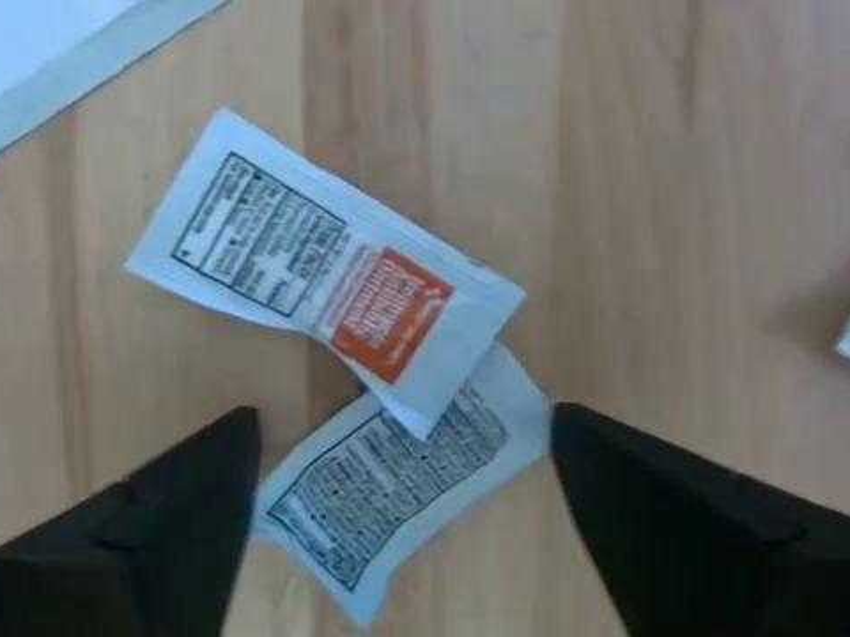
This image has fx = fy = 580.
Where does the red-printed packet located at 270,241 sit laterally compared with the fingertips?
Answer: 2.4 centimetres left.
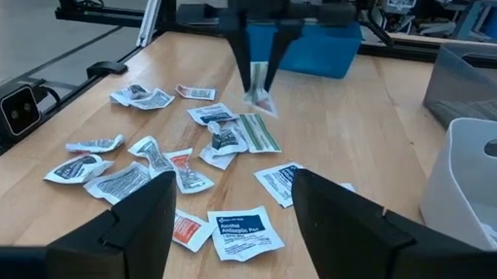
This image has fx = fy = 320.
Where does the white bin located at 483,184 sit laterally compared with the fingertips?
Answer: 23.0 centimetres right.
